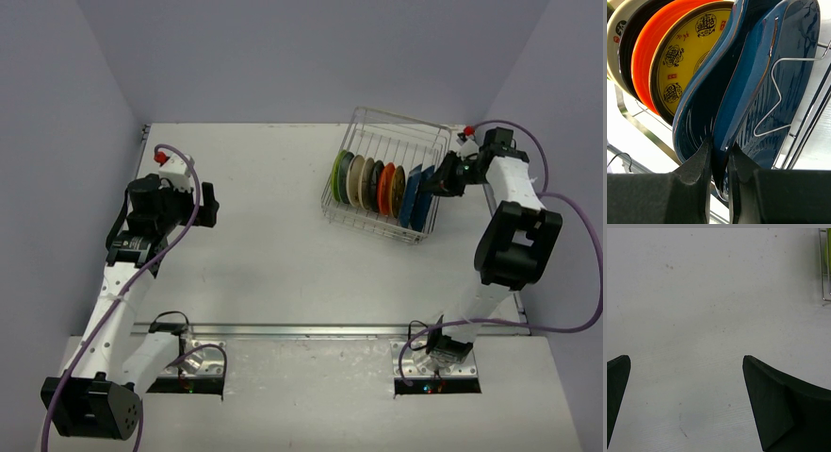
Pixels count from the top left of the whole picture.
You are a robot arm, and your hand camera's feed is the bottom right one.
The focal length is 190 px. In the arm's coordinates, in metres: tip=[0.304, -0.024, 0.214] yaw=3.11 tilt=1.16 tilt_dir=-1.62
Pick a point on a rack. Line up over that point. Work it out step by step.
Rack: pixel (830, 274)
Where the gripper would land: (686, 378)
Offset right in the picture ≈ 0.314 m
Offset up in the picture ≈ 0.219 m
Picture right, in the arm's axes = (cos(yaw), sin(yaw)) = (cos(3.11), sin(3.11)) = (-1.000, 0.032)
Picture up, in the arm's axes = (-sin(yaw), cos(yaw)) = (-0.032, -1.000)
Move = offset right × picture right + offset up × picture up = 0.314 × (-1.000, 0.032) + 0.219 × (-0.032, -1.000) = (-0.321, -0.209) m
Target = tip + move = (0.304, -0.024) + (-0.321, -0.209) = (-0.017, -0.233) m
Distance to move = √((-0.321)² + (-0.209)²) = 0.383 m
Already lined up (within 0.02 m)? 0.383 ≥ 0.02, so no
